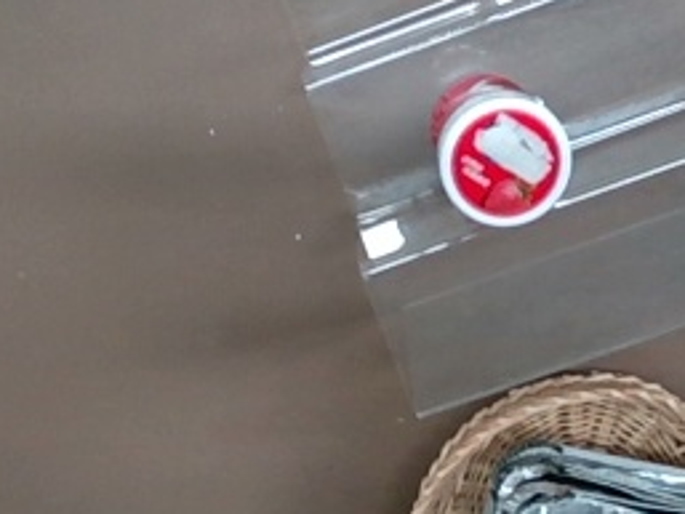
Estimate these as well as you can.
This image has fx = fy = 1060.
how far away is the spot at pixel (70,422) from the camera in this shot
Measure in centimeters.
64.4 centimeters
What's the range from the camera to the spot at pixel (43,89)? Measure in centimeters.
58.7 centimeters
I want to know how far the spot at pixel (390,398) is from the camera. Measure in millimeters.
638 millimeters
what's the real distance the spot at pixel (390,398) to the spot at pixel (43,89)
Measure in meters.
0.264 meters
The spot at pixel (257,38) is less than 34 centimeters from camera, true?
no
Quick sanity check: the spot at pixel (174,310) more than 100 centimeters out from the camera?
no
